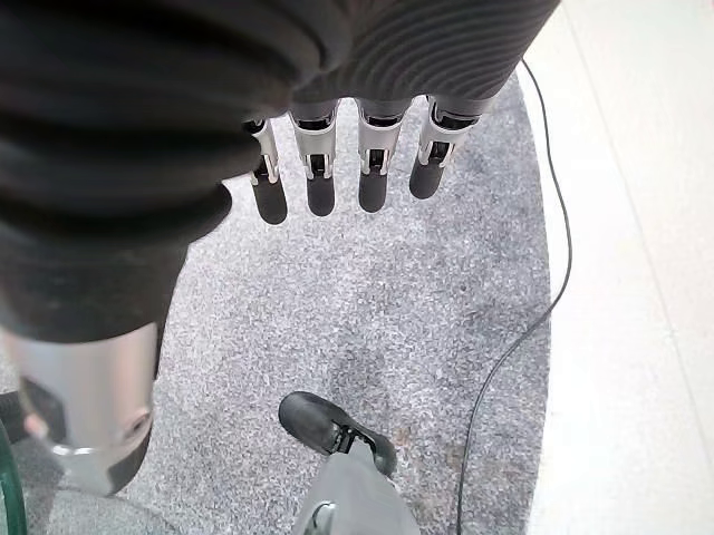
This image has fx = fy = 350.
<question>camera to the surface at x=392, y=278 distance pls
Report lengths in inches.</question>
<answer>25.2 inches</answer>
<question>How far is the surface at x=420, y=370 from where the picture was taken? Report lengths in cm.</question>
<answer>59.2 centimeters</answer>
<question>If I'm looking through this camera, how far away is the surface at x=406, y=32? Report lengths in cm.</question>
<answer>7.7 centimeters</answer>
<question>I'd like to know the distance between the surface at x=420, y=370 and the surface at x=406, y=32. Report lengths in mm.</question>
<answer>563 millimeters</answer>
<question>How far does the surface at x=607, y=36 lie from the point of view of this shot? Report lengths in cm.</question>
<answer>84.9 centimeters</answer>
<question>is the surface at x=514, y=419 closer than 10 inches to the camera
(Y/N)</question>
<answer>N</answer>
